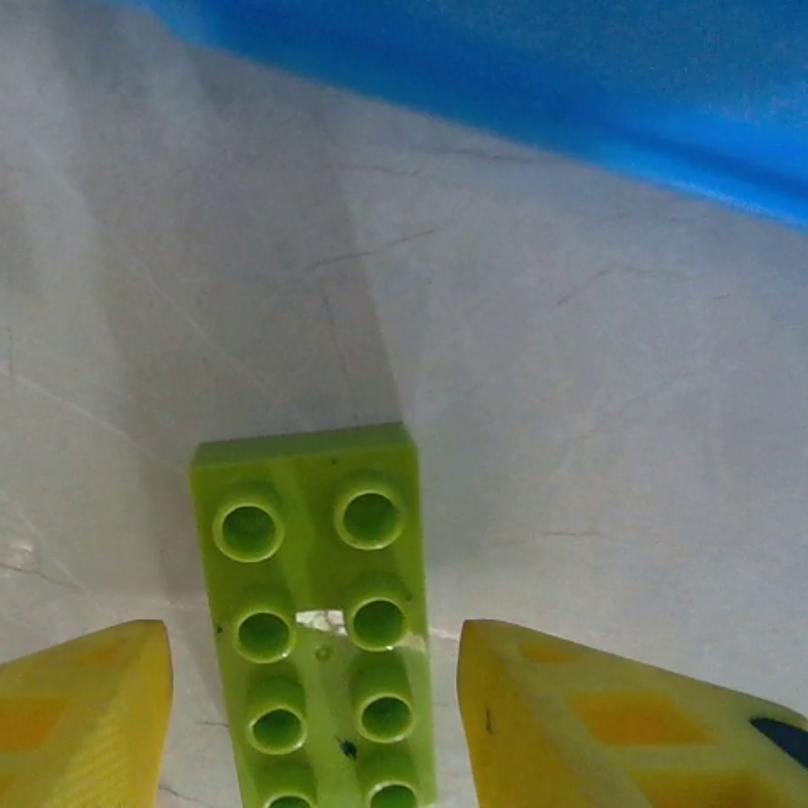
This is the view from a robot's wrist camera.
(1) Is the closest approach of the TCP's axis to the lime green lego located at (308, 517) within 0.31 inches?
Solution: No
